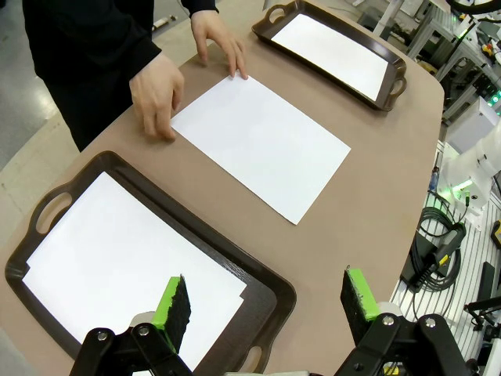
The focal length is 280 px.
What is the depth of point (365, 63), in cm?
66.6
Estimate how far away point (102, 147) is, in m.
0.448
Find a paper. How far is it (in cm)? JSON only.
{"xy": [274, 149], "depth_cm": 51.1}
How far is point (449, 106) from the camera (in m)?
1.890
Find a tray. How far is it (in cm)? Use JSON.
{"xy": [268, 295], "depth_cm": 41.1}
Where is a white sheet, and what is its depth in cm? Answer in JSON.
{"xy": [334, 52], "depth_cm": 65.6}
